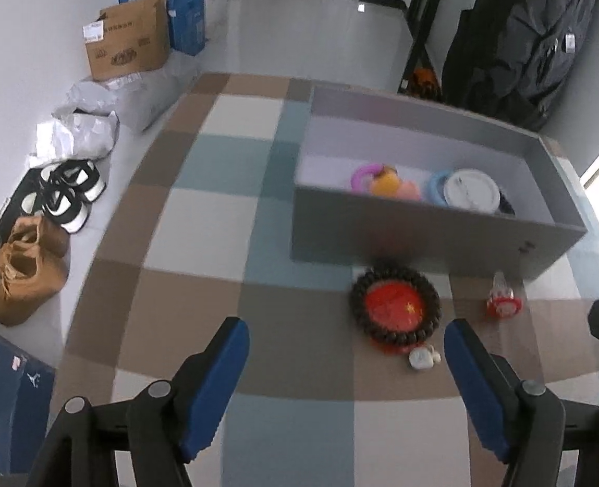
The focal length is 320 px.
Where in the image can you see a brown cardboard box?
(129, 39)

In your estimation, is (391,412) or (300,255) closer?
(391,412)

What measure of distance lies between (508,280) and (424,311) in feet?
0.259

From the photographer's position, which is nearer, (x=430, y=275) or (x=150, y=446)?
(x=150, y=446)

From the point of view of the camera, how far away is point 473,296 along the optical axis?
0.595 feet

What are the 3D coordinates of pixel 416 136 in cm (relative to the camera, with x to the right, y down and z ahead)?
(8.3, -7.9, 21.4)

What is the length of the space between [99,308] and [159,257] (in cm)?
5.0

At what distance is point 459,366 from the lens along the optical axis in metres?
0.089

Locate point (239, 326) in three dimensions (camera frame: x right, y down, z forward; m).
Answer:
(-0.021, 0.028, 0.106)

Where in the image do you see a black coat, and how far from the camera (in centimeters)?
(527, 23), 29.9 centimeters

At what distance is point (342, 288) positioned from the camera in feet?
0.597

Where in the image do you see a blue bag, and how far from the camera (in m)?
(186, 20), 0.963 m

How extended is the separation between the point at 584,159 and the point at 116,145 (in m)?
1.135

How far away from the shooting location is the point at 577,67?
319 mm

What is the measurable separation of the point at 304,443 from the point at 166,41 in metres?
1.151

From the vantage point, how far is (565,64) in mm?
314

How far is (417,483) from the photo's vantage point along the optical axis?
11.9cm

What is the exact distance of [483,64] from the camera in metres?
0.412

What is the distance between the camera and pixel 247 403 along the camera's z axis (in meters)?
0.143
